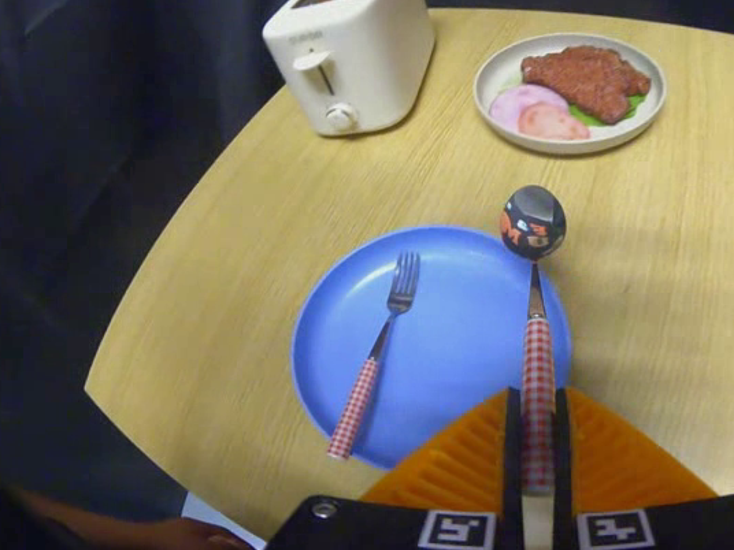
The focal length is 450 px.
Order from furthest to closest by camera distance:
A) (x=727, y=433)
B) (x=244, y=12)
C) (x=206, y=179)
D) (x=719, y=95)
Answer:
1. (x=244, y=12)
2. (x=206, y=179)
3. (x=719, y=95)
4. (x=727, y=433)

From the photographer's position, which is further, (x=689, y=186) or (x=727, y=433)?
(x=689, y=186)

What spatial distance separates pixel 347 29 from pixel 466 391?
367mm

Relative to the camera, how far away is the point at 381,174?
1.481ft

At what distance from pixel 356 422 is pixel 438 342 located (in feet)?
0.31

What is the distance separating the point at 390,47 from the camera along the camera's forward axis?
0.40 metres

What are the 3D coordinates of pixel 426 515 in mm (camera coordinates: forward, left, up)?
(78, -6, -55)

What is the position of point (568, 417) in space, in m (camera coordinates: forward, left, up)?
(0.117, -0.055, -0.050)

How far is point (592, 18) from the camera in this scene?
1.590ft

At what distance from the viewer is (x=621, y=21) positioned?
46.1 centimetres

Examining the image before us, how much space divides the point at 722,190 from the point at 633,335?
0.18 meters

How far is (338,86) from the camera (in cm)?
43.0

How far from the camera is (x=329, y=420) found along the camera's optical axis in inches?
12.66

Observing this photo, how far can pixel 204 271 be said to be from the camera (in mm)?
474

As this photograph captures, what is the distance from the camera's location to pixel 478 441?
0.11m

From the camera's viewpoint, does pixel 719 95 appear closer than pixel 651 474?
No

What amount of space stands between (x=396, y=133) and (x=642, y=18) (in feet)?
1.53

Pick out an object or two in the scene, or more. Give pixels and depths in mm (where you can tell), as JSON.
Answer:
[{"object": "table", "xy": [719, 275], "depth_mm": 260}, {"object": "spoon", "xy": [533, 223]}]
